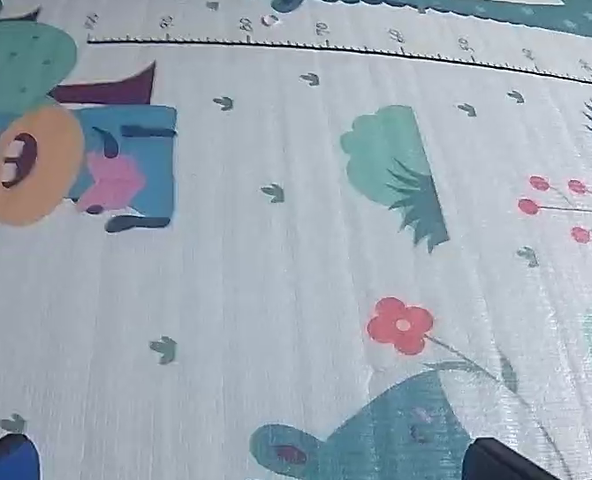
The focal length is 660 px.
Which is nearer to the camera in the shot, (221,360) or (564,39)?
(221,360)

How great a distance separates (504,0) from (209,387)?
82.7 cm

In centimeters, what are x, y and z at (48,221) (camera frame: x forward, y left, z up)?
(58.7, 23.1, 2.0)

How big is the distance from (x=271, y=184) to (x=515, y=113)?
14.01 inches

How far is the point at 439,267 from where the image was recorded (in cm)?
61.9

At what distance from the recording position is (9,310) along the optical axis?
521 mm

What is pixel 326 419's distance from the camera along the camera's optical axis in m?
0.503

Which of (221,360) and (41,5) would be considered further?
(41,5)

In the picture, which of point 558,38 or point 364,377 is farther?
point 558,38

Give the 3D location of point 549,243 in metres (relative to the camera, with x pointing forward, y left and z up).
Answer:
(0.665, -0.269, 0.001)

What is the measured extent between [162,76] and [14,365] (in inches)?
15.54

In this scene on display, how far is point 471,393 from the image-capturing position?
0.536 meters

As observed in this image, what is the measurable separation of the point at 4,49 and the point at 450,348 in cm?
63.4

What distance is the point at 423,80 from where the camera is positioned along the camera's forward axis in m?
0.809

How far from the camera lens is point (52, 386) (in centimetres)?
48.3

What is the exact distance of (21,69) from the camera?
731mm

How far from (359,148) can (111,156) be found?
26.1 centimetres

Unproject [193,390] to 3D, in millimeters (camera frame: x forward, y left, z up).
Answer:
(500, 80, -117)

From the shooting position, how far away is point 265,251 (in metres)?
0.599

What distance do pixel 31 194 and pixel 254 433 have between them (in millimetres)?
321

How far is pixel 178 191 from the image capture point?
0.631 meters
